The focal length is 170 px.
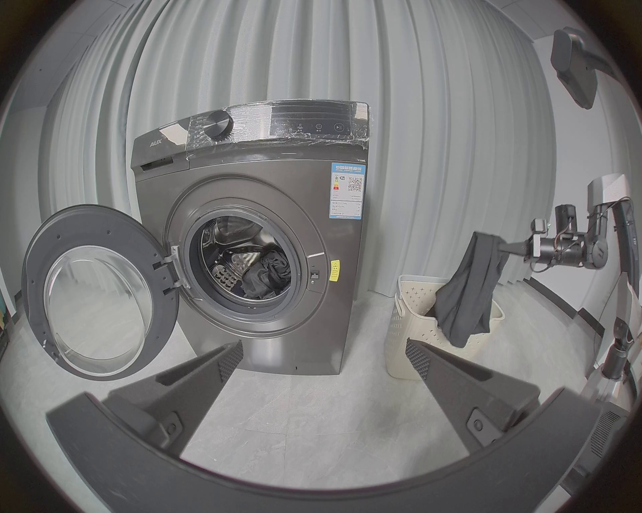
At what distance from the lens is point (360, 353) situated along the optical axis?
2.298 ft

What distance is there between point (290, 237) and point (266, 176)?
0.14 meters

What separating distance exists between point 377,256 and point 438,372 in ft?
3.36

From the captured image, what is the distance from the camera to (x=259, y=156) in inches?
11.71

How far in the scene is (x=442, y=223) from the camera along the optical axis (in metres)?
0.94

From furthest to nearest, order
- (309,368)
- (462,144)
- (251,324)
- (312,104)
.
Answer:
(462,144), (309,368), (251,324), (312,104)

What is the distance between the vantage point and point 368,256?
3.148 ft

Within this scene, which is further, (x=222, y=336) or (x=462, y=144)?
(x=462, y=144)

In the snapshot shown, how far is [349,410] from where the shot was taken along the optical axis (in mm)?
469

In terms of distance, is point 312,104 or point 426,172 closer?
point 312,104

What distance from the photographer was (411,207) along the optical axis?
2.748 ft

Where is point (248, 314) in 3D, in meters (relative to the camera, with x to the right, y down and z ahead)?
(-0.209, 0.172, 0.468)

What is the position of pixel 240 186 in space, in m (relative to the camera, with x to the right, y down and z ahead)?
(-0.168, -0.144, 0.332)

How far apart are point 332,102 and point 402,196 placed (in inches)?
28.25

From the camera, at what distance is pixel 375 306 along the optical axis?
1.01 metres

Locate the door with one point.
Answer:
(94, 294)

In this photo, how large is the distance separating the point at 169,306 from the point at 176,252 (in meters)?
0.15

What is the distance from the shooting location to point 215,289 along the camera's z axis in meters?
0.50
